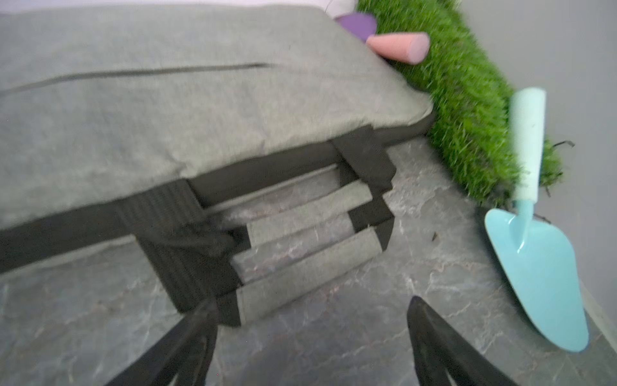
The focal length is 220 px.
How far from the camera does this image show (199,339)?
81 mm

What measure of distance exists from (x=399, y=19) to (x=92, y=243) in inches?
15.37

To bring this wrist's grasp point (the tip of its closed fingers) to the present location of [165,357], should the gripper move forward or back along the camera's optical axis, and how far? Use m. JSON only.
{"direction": "back", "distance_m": 0.032}

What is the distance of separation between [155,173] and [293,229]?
95 millimetres

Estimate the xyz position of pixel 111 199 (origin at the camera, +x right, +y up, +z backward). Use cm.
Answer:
(-10.1, -0.4, -11.1)

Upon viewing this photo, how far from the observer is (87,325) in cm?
12.3

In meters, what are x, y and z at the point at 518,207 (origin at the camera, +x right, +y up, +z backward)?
(0.175, -0.014, -0.180)

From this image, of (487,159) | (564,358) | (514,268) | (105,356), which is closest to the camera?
(105,356)

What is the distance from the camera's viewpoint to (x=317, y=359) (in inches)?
4.92

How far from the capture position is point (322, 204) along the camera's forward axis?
18.2cm

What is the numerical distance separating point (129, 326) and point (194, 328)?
3.27 inches

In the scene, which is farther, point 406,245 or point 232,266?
point 406,245

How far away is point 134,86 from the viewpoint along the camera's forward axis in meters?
0.140

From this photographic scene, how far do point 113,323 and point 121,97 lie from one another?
0.411 ft

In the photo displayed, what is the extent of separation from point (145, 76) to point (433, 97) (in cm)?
25.9

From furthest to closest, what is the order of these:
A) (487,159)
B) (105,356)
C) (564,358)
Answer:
(487,159) > (564,358) > (105,356)

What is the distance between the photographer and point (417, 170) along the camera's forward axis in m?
0.218

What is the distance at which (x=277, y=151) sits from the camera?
151mm

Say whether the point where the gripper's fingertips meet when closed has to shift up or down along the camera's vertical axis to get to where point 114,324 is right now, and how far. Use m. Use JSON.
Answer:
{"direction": "down", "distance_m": 0.021}

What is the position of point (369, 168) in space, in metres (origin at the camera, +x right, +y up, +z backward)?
(0.053, 0.017, -0.188)

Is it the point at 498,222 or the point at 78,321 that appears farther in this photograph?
the point at 498,222

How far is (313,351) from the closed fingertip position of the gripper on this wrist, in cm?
4.9

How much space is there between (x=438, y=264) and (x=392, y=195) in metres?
0.063

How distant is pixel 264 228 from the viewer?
165mm

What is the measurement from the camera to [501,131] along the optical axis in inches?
7.54

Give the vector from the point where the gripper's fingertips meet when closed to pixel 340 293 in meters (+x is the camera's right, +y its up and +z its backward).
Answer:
(0.021, -0.015, -0.051)

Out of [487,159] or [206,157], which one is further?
[487,159]
